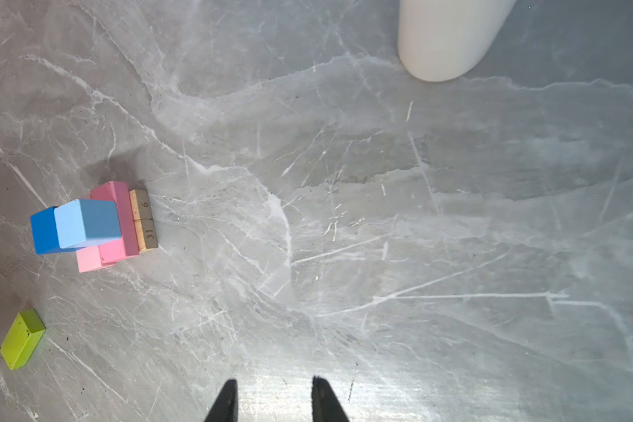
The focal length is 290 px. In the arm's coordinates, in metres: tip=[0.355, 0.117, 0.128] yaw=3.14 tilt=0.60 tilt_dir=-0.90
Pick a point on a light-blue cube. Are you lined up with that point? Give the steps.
Light-blue cube: pixel (87, 222)
Going straight down, the gripper lands at: (336, 305)
Gap right in the picture: about -0.169 m
Gap up in the picture: about 0.055 m
Picture right, in the arm's axes = (cos(yaw), sin(yaw)) = (cos(3.14), sin(3.14)) = (-1.000, 0.002)
Picture up, in the arm's axes = (-sin(yaw), cos(yaw)) = (-0.002, -1.000)
Move = gap right * picture right + gap up * picture up = -0.169 * (-1.000, 0.002) + 0.055 * (-0.002, -1.000) = (0.169, -0.055) m
New position = tip + move = (0.355, 0.117) + (0.169, -0.055) = (0.524, 0.062) m
Length of the move = sqrt(0.169^2 + (-0.055)^2) = 0.178 m
Lined up (within 0.02 m)? 0.178 >= 0.02, so no
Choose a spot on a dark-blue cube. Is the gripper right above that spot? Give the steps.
Dark-blue cube: pixel (44, 228)
Going straight down, the gripper lands at: (336, 305)
Gap right in the picture: about -0.212 m
Gap up in the picture: about 0.052 m
Picture right, in the arm's axes = (cos(yaw), sin(yaw)) = (cos(3.14), sin(3.14)) = (-1.000, 0.002)
Picture up, in the arm's axes = (-sin(yaw), cos(yaw)) = (-0.002, -1.000)
Move = gap right * picture right + gap up * picture up = -0.212 * (-1.000, 0.002) + 0.052 * (-0.002, -1.000) = (0.212, -0.052) m
New position = tip + move = (0.355, 0.117) + (0.212, -0.052) = (0.567, 0.065) m
Length of the move = sqrt(0.212^2 + (-0.052)^2) = 0.218 m
Lined up (within 0.02 m)? 0.218 >= 0.02, so no
